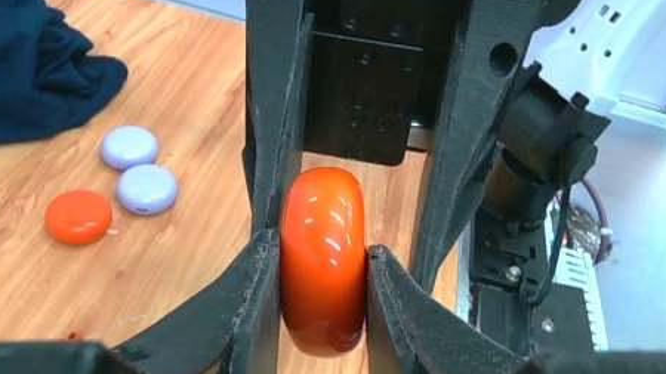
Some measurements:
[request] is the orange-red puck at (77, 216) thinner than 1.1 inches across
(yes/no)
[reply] No
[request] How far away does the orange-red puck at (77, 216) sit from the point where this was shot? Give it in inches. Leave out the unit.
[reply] 17.5
